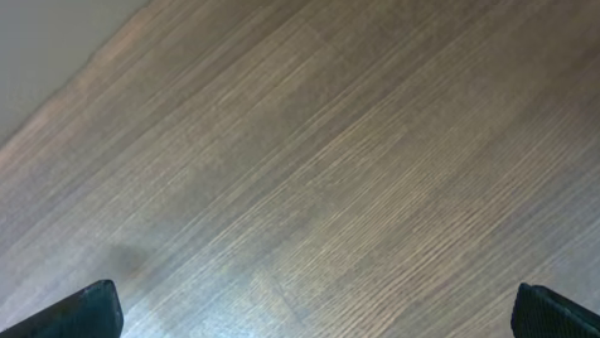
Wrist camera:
Quick one: depth of the spot at <282, 145>? (in cm) Round it. Leave out the unit.

36

Need the closer of the spot at <207, 92> and the spot at <380, 136> to the camera.

spot at <380, 136>

What's the z-distance of the spot at <256, 209> from the camera? (in cm) Round it. Leave out the unit.

35

Kindly provide the distance between the spot at <337, 125> and the spot at <414, 194>. (in cm) Round it. Leave out the unit.

9

Is the spot at <236, 255> in excess of 20 cm from the lens? (yes/no)

Yes.

Could you tell me how far apart the spot at <236, 255> and the spot at <256, 209> really are? (in cm) Round it. Leave out the unit.

4

Guess how far the spot at <337, 125> is from the lens. (in cm) Round it. Leave out the unit.

35

Check whether the distance from the camera to the spot at <414, 194> exceeds 40 cm. (yes/no)

No.

